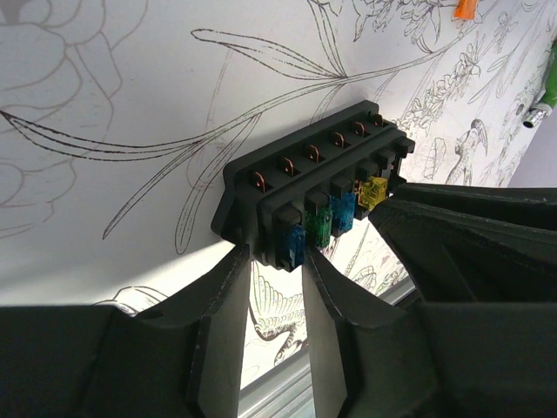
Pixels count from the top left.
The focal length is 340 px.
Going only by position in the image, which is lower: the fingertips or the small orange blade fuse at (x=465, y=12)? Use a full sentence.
In the image, the fingertips appear lower than the small orange blade fuse at (x=465, y=12).
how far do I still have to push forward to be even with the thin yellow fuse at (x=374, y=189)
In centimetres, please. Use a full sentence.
For the fingertips to be even with the thin yellow fuse at (x=374, y=189), the arm must advance 2.5 centimetres.
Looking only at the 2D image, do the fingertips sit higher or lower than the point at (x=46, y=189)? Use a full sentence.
In the 2D image, the fingertips appear lower than the point at (x=46, y=189).
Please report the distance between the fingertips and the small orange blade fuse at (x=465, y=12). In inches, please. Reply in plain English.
Straight-line range from the fingertips to the small orange blade fuse at (x=465, y=12): 7.5 inches.
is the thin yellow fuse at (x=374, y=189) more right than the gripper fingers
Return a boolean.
True
